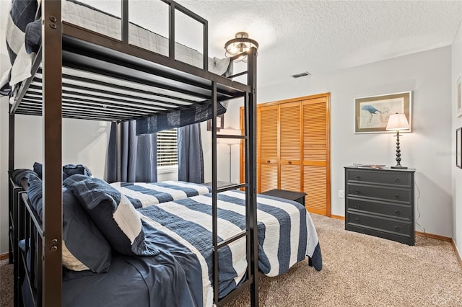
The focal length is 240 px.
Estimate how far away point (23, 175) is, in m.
2.070
